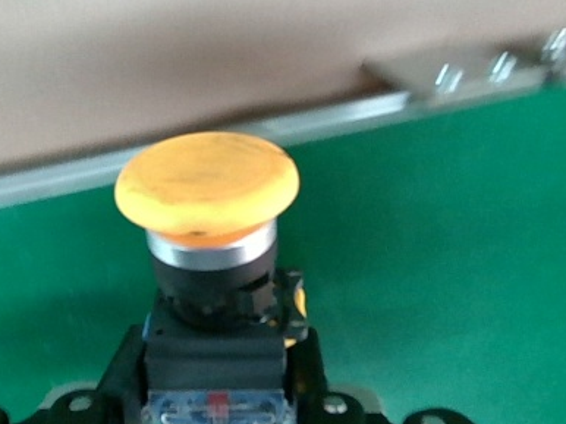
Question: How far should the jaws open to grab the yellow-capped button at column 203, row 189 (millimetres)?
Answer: About 39 millimetres.

